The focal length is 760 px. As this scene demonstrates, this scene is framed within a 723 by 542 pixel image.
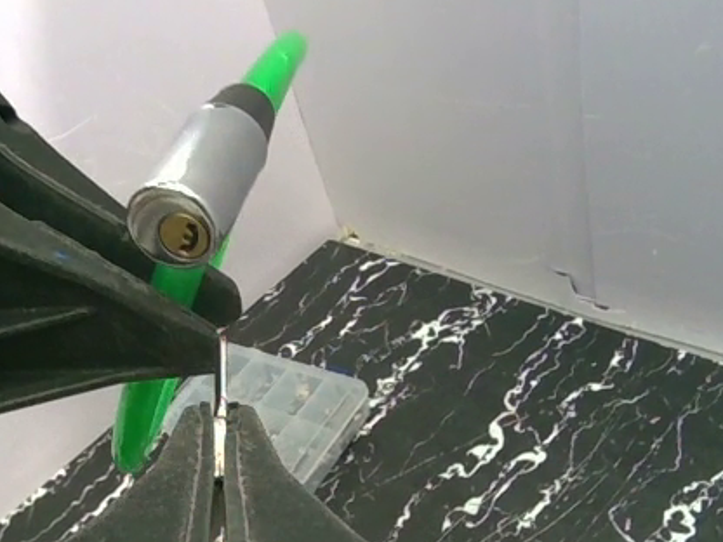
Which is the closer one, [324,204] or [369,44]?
[369,44]

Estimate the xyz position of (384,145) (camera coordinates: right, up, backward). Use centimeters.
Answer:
(2.3, 14.8, -92.7)

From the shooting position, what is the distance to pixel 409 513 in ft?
2.272

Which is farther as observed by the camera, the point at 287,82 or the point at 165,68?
the point at 165,68

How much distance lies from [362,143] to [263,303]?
242mm

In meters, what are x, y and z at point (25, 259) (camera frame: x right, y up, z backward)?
(-0.079, 0.003, -0.168)

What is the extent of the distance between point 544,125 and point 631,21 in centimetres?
13.5

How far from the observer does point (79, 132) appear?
2.615 ft

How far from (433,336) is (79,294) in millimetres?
714

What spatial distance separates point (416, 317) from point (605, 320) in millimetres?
202

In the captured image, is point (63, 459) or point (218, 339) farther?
point (63, 459)

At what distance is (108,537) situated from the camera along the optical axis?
0.077 metres

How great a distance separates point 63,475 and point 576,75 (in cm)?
67.9

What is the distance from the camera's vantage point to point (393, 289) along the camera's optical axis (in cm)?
95.6

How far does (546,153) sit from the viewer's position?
2.542ft

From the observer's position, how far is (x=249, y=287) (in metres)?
1.021

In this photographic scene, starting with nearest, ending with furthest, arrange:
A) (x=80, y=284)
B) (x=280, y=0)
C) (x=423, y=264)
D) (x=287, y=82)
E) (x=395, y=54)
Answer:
(x=80, y=284)
(x=287, y=82)
(x=395, y=54)
(x=280, y=0)
(x=423, y=264)

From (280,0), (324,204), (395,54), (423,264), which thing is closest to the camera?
(395,54)

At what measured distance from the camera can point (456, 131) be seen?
0.836 m

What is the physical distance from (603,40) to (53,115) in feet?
1.736

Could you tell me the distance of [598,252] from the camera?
810 mm

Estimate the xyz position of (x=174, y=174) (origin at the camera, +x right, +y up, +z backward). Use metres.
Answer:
(-0.039, 0.020, -0.153)

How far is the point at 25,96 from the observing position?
743mm
